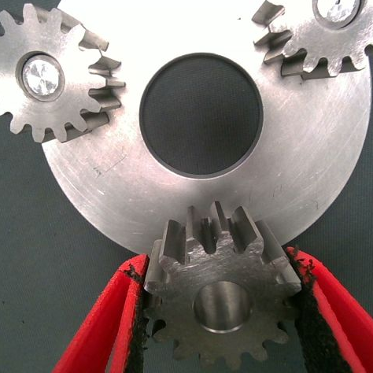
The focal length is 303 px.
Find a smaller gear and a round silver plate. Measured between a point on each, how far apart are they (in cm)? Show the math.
Smaller gear: at (219, 298), depth ≈ 8.3 cm
Round silver plate: at (303, 192), depth ≈ 13.3 cm
Gap across the image ≈ 5.0 cm
Depth gap = 13.3 - 8.3 = 5.0 cm
Straight-line distance = √(gap across the image² + depth gap²) = √(5.0² + 5.0²) = 7.1 cm
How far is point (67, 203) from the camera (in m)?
0.142
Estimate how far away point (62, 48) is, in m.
0.093
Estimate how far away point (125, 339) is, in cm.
6.2
